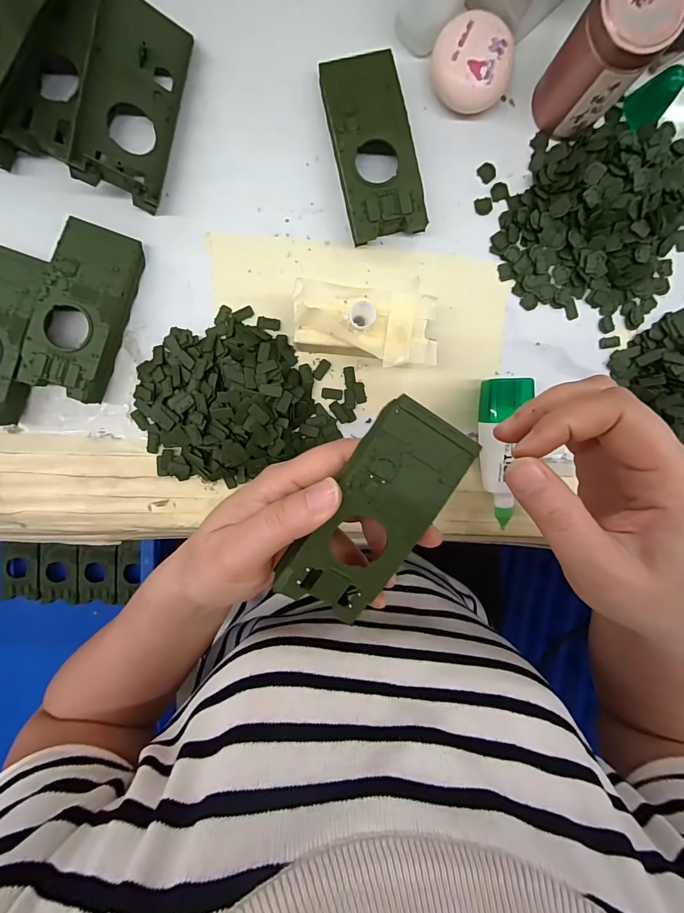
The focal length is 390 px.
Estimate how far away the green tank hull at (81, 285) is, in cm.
24.3
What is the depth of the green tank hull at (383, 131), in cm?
23.9
